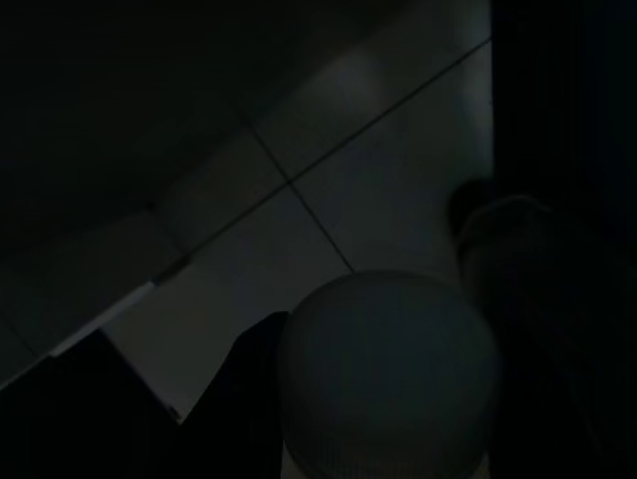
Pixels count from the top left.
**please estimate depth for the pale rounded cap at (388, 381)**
Estimated at 75 mm.

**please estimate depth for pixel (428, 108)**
Estimated at 597 mm.

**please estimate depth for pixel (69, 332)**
Estimated at 438 mm.

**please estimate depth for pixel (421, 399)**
Estimated at 74 mm.

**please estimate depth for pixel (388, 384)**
Estimated at 75 mm.

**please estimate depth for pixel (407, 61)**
Estimated at 584 mm.

